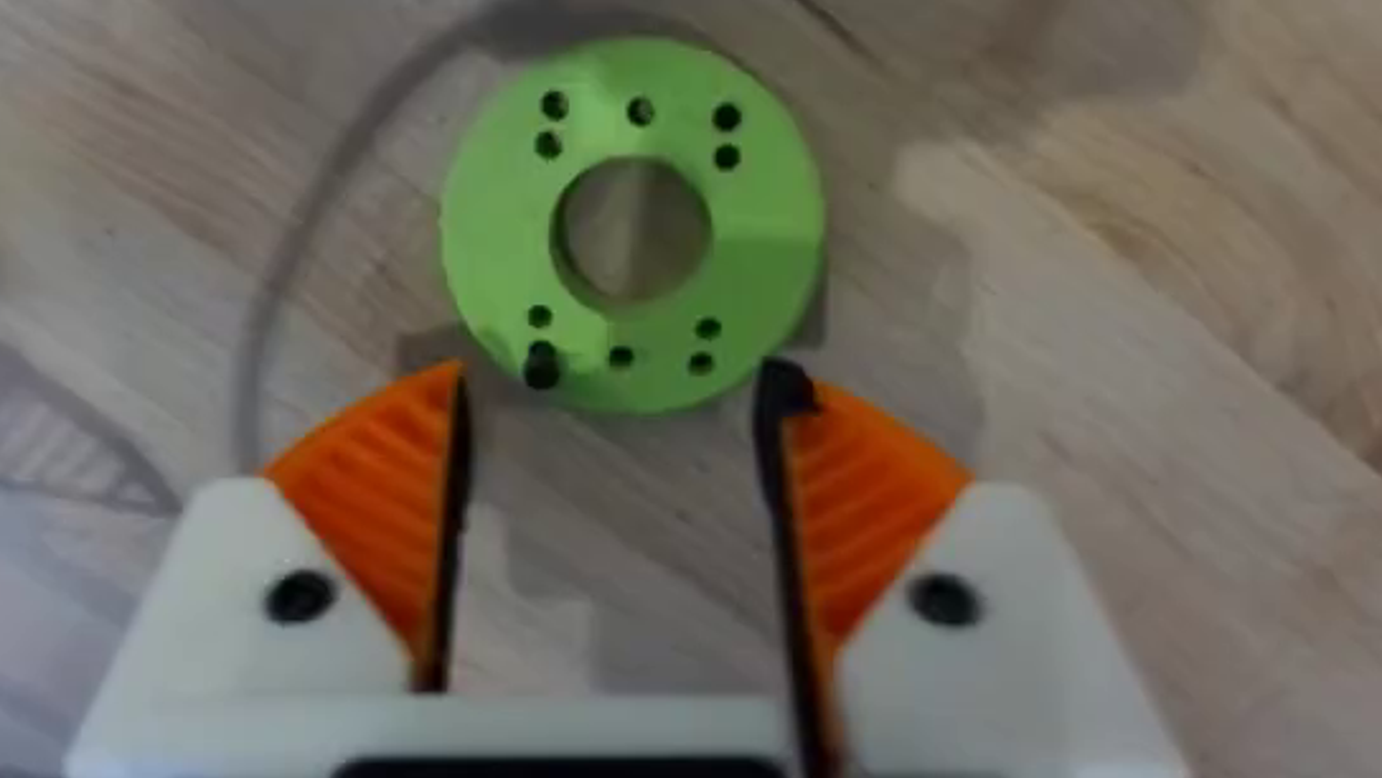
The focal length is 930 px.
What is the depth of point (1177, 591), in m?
0.253
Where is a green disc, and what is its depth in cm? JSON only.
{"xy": [631, 97], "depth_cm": 20.3}
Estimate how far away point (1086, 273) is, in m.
0.229
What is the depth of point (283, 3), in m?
0.219
